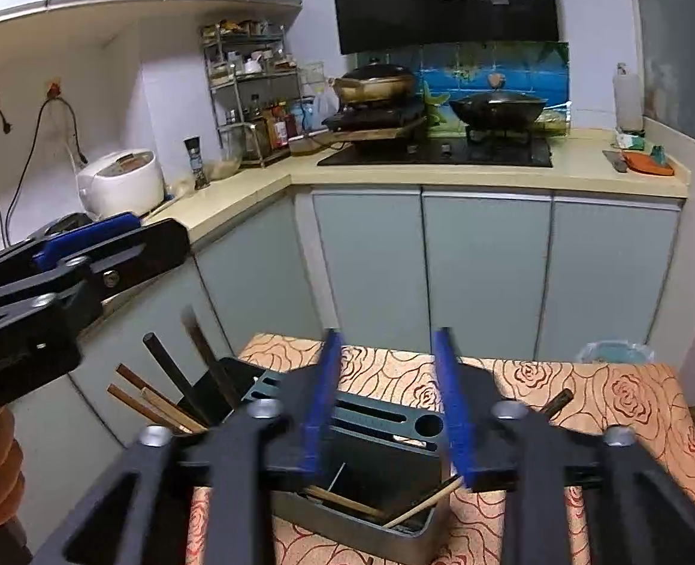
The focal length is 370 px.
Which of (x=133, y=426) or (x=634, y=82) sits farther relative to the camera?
(x=634, y=82)

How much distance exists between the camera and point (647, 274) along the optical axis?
0.79 metres

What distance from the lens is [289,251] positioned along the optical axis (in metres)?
1.24

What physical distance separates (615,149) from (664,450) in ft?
3.53

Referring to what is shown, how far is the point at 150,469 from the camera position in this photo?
64 mm

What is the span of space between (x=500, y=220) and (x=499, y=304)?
0.926ft

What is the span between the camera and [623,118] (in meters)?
0.95

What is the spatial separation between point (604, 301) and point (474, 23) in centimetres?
103.6

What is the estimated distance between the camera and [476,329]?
1157mm

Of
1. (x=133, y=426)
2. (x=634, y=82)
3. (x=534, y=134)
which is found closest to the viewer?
(x=133, y=426)

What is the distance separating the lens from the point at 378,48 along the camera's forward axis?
3.952 ft

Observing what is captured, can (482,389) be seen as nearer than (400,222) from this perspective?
Yes

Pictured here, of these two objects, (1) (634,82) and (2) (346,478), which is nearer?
(2) (346,478)

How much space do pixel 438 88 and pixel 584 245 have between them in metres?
0.87

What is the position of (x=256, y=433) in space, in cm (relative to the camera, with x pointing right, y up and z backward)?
(-2.1, -3.4, -7.7)

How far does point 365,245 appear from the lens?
1178 millimetres

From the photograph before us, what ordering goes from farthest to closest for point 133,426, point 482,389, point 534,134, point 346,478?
point 534,134
point 133,426
point 346,478
point 482,389

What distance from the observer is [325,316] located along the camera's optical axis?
144.6cm

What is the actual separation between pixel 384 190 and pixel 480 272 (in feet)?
1.23

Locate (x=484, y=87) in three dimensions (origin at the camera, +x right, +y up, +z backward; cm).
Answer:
(51.8, 75.3, -121.1)

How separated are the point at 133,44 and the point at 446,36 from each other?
3.681 ft

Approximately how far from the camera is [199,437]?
3.13 inches

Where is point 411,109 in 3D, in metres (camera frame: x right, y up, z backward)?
(0.212, 0.590, -1.149)
